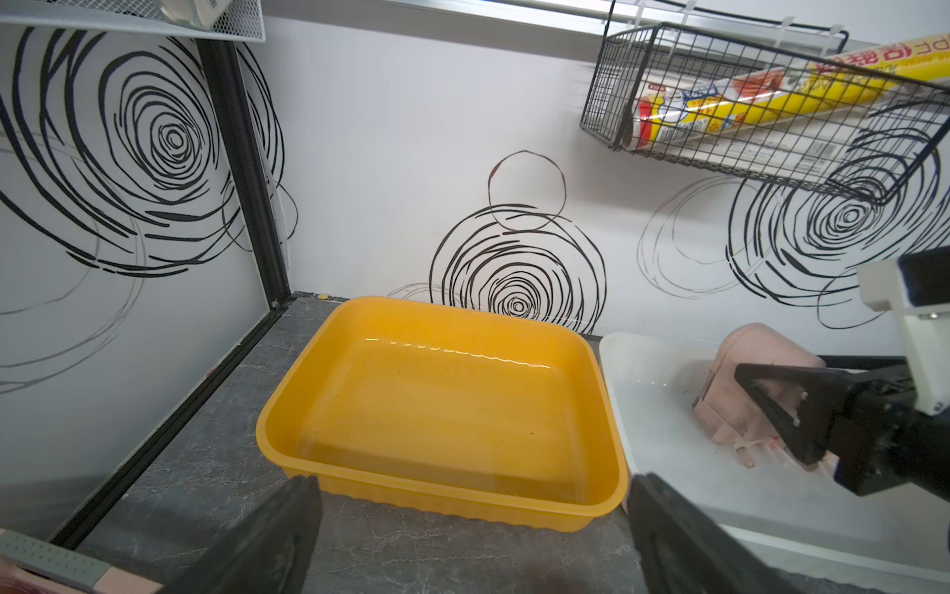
The along-axis distance from the fingertips to the yellow plastic tub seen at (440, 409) works out to 25.5 cm.
Measured left/right from the fingertips, the yellow plastic tub sits 4.0 cm to the left.
